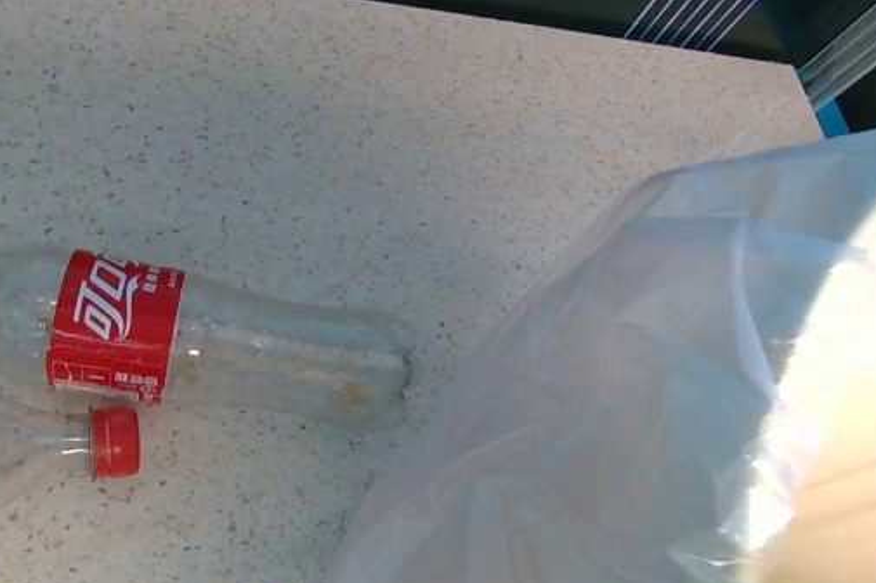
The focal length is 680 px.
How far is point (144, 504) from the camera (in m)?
0.314
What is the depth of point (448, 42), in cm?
50.1
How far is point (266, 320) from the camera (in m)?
0.316
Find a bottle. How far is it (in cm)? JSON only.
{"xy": [94, 323], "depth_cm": 27.4}
